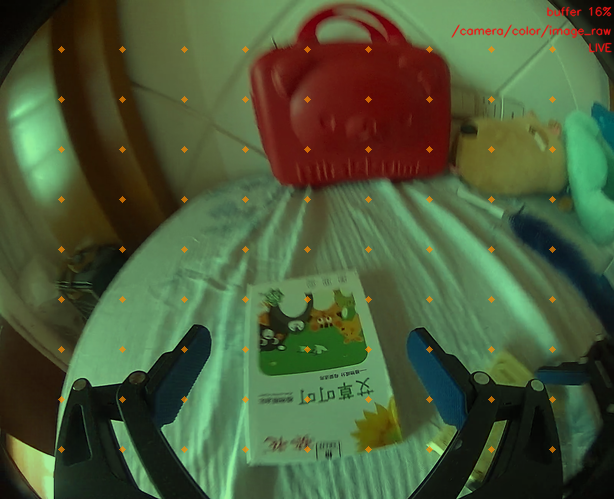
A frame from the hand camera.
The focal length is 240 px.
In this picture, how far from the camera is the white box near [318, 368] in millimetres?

About 158mm

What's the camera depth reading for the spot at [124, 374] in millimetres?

About 177mm

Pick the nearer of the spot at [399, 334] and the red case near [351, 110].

The spot at [399, 334]

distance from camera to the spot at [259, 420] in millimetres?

About 135mm

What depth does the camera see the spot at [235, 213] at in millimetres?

About 351mm

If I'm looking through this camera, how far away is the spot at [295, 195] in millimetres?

About 358mm

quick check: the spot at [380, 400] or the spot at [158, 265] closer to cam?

The spot at [380, 400]

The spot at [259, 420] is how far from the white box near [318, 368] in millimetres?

About 58mm

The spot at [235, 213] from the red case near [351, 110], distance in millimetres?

About 226mm

